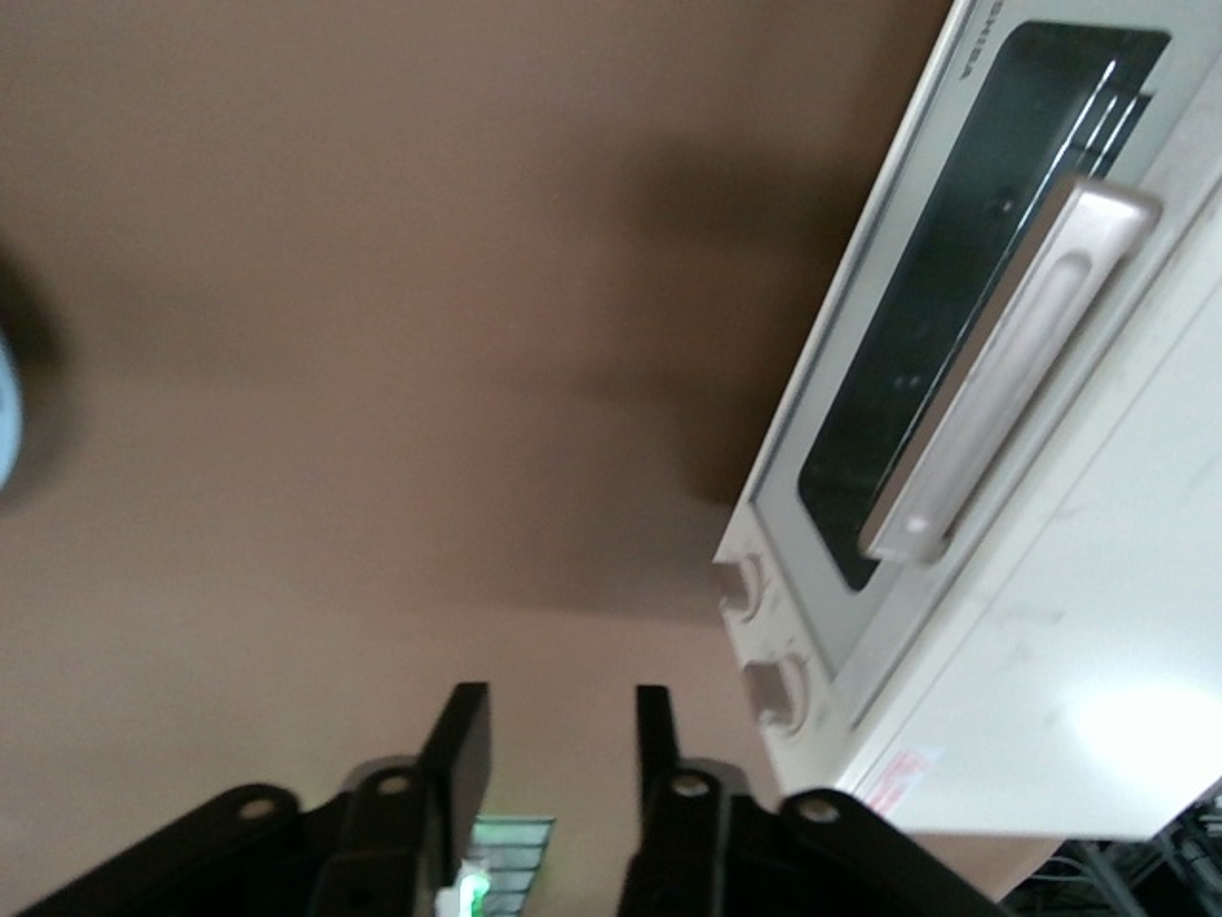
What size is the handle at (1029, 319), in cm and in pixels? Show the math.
Actual size: about 13.3 cm
Endpoints: (877, 557), (1115, 188)
Size in the image = sqrt((1115 - 877)^2 + (557 - 188)^2) = 439 px
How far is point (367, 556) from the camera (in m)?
0.459
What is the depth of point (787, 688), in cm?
35.0
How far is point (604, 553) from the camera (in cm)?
48.7
